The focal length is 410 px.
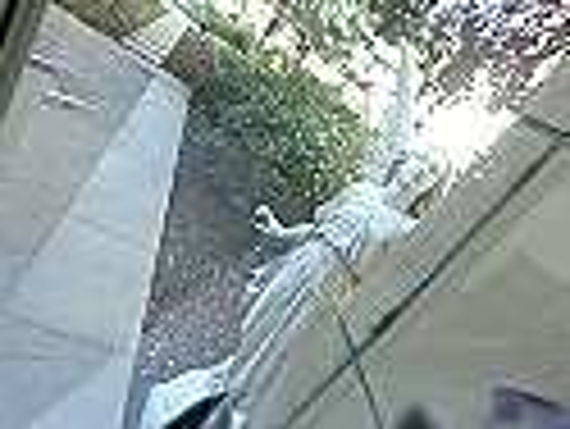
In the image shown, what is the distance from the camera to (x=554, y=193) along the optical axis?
417 mm

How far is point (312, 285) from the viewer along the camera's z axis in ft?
3.291

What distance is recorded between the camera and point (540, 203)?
426mm

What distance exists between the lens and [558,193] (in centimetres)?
41.3
